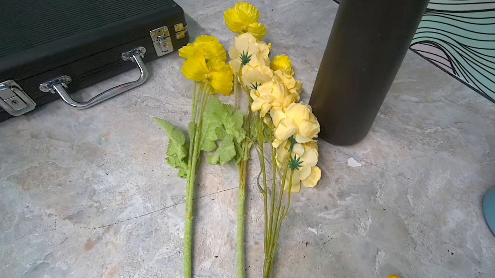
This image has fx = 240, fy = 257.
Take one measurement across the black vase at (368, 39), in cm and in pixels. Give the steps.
Real size ≈ 8.0 cm
Edge pixels: (333, 25), (405, 54)
Size in pixels = √((405 - 333)² + (54 - 25)²) = 78 px
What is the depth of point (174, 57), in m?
0.42
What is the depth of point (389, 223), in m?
0.30
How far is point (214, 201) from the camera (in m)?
0.29
